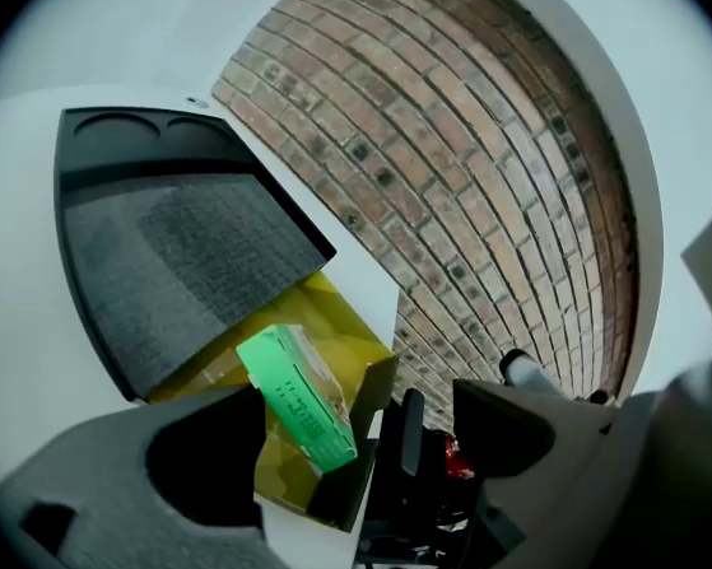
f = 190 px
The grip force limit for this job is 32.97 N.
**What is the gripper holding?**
The gripper does not appear to be holding anything.

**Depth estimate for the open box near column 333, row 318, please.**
24 cm

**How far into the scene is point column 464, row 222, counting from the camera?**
39 cm

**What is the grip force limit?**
32.97 N

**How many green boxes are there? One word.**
One

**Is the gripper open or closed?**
It is open.

